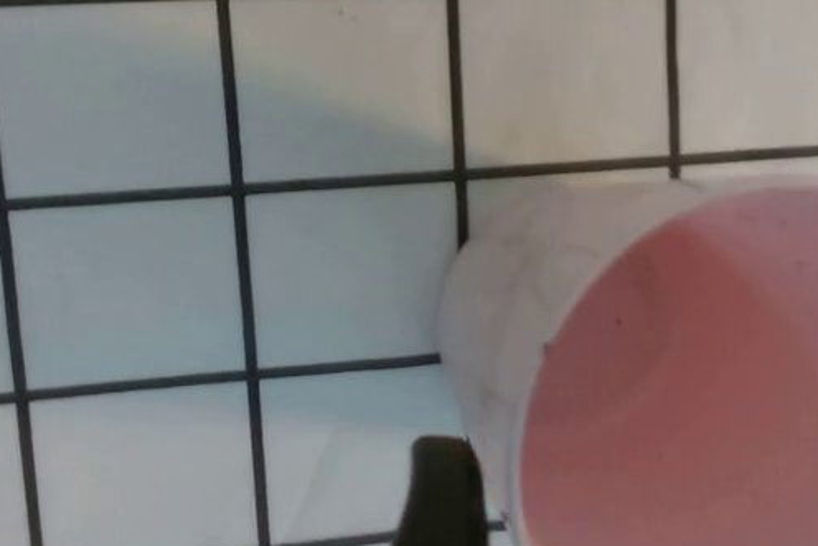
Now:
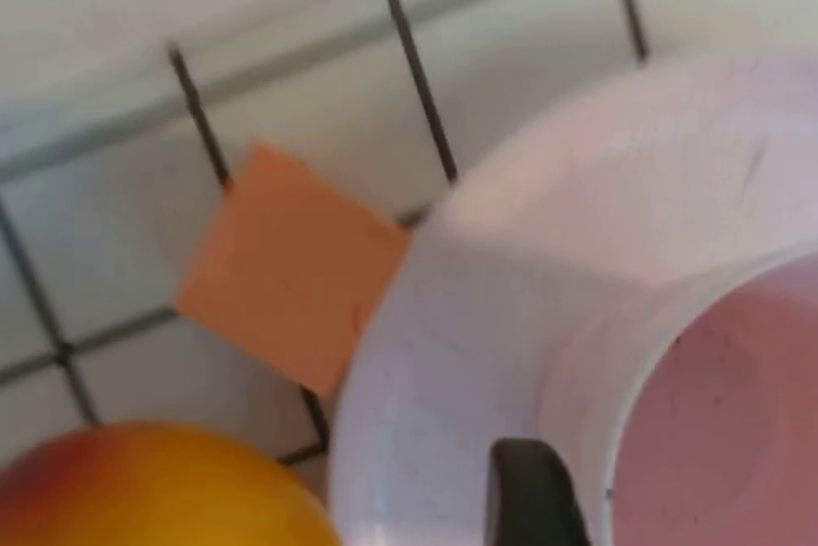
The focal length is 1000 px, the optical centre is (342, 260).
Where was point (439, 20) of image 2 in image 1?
out of view
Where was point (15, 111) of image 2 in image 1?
out of view
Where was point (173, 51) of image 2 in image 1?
out of view
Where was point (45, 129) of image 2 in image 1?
out of view
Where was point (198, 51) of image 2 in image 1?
out of view
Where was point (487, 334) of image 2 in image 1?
out of view
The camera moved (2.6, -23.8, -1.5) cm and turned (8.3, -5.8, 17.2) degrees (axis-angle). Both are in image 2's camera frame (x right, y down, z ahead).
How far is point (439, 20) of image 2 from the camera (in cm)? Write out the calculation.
In image 1: out of view, so can't triangulate
Depth by eye ≈ 26.1 cm
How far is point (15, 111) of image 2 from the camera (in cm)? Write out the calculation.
In image 1: out of view, so can't triangulate
Depth by eye ≈ 25.6 cm
